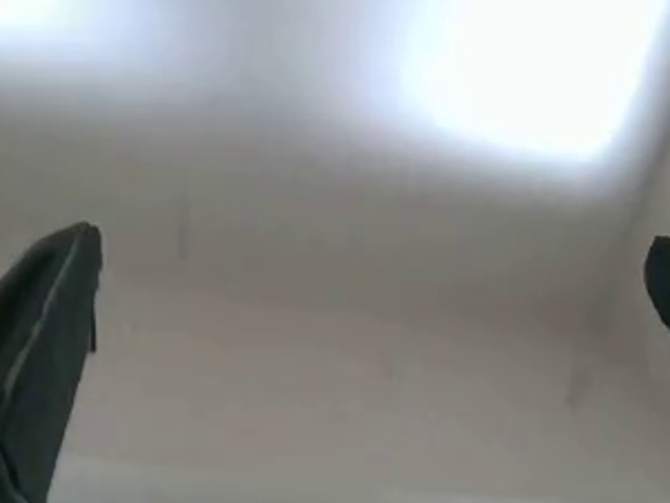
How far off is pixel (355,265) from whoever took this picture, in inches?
About 12.9 inches
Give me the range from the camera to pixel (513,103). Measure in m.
About 0.311 metres
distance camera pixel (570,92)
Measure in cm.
About 31.2 centimetres
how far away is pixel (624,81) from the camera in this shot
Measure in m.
About 0.312 metres
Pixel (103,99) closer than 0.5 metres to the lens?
Yes
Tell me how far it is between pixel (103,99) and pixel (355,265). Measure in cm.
About 12.6 centimetres
